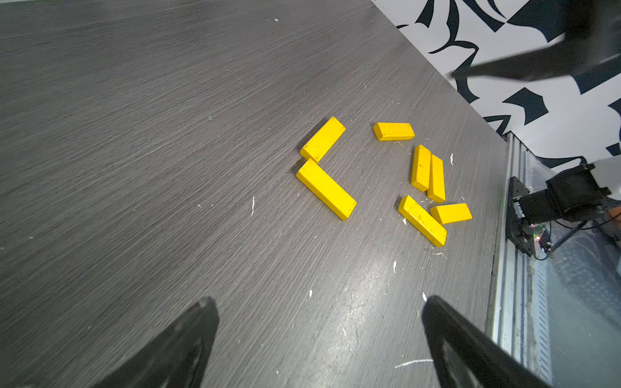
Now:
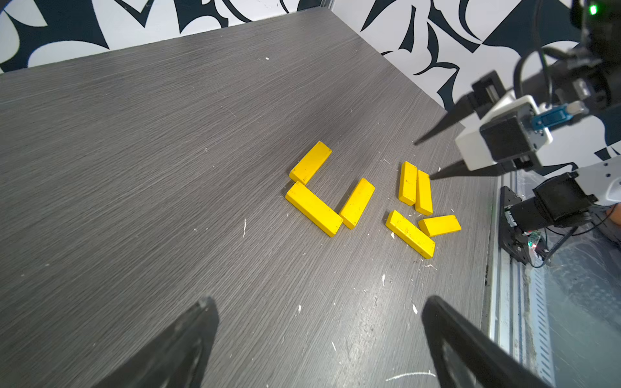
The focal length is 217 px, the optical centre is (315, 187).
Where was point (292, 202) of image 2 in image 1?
[304, 181]
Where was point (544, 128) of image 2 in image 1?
moved
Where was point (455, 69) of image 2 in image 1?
[474, 49]
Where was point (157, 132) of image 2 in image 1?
[155, 93]
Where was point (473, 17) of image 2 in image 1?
out of view
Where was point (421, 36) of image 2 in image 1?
[442, 9]
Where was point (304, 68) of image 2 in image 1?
[316, 35]
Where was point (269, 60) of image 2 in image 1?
[278, 22]
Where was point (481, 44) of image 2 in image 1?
[506, 22]
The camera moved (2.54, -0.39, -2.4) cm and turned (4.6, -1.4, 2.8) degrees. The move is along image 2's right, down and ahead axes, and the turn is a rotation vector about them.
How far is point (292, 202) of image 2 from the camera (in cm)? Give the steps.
Same point in image 1: (304, 181)
Lens distortion: small
With the camera's turn undone = (304, 181) rotated by (-4.6, 1.4, -2.8) degrees = (309, 199)
Parallax in x = 309 - 292 = 17 px
Pixels from centre = 309 - 315 = -6 px
Depth = (focal length * move right - pixels from centre * move ahead) / parallax = (217 * 2.54 - (-6) * (-2.4)) / 17 = (551.18 - 14.4) / 17 = 536.78 / 17 = 31.6 cm
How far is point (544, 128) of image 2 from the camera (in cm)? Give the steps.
Same point in image 1: it moved, so can't triangulate
Depth by eye: about 16.4 cm
